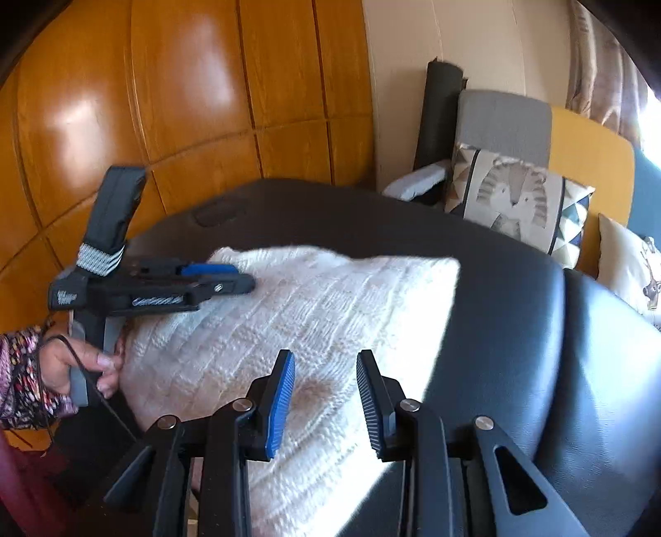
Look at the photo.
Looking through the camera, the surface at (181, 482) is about 1.9 inches away.
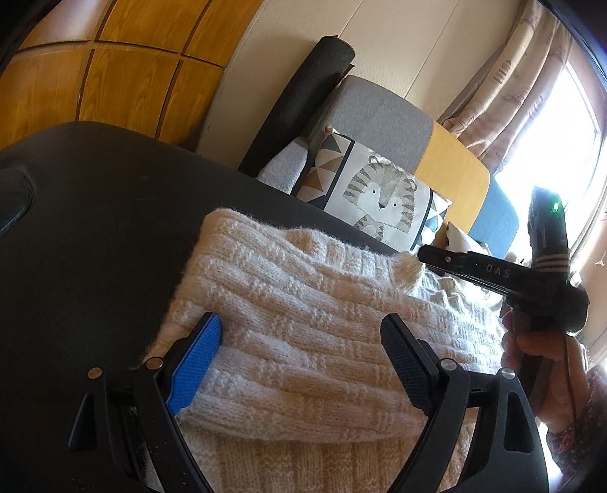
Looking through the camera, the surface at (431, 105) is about 31.3 inches away.
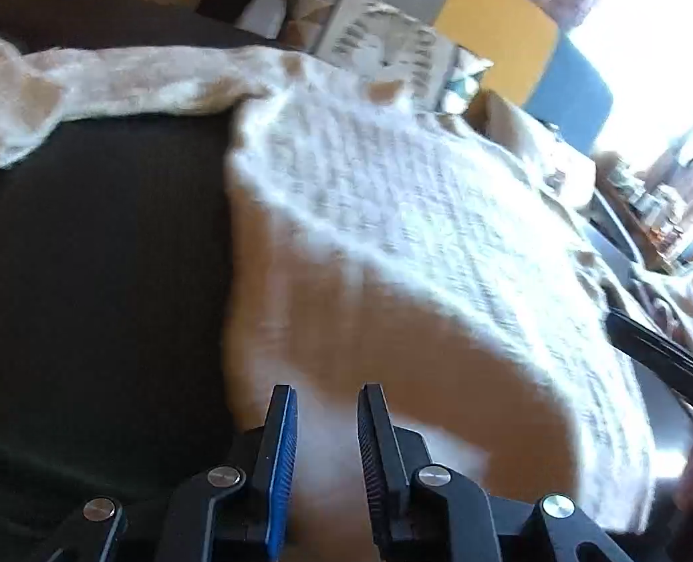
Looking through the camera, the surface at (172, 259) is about 6.9 inches away.
